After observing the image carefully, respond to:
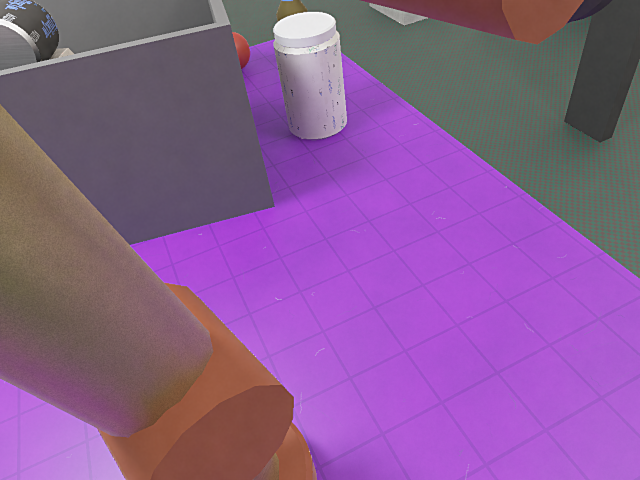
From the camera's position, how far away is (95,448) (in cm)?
40.0

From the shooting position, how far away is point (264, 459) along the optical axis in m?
0.256

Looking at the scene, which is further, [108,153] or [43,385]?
[108,153]

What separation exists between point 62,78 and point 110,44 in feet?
0.980

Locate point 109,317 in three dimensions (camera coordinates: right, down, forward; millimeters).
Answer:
(-71, 26, 164)

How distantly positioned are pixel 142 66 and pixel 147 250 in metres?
0.213

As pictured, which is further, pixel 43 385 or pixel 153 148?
pixel 153 148

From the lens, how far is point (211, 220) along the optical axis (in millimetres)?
581

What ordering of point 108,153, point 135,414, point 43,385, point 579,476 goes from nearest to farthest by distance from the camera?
point 43,385 < point 135,414 < point 579,476 < point 108,153

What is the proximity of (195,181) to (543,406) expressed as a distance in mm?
403

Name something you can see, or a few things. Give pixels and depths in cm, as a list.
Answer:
- jar (311, 74): 61.0 cm

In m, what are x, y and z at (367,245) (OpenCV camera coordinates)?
(0.052, 0.006, 0.528)

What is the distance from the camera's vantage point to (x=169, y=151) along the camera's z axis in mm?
507

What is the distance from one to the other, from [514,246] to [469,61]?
2.044 meters

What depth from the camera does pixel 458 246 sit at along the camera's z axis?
0.511 m

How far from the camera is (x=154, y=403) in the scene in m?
0.197

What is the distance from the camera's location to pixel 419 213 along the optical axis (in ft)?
1.817

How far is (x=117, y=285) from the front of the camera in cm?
16.6
